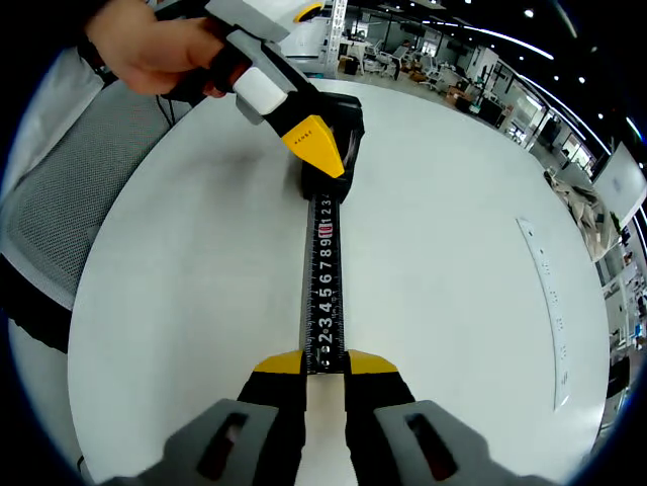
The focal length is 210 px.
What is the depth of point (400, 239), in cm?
17.9
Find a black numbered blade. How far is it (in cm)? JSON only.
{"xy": [325, 306], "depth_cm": 12.6}
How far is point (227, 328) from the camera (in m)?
0.127
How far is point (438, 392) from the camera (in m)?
0.115
